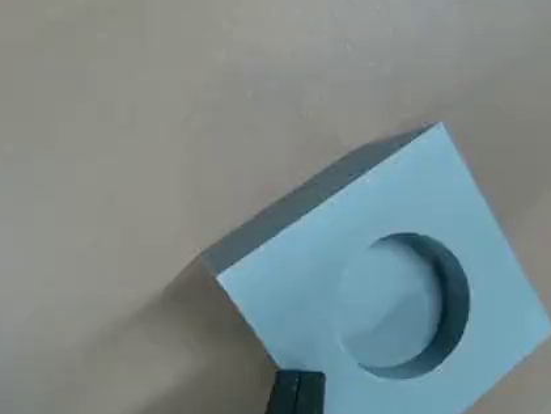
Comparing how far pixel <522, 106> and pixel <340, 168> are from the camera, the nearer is pixel <340, 168>.
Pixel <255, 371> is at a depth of 23.8 cm.
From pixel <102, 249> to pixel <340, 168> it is 10.8 cm.
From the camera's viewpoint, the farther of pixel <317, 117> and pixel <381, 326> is pixel <317, 117>.
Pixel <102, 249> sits 22.6 cm from the camera.
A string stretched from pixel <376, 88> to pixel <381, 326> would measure 12.3 cm.
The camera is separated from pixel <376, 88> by 24.8 cm.
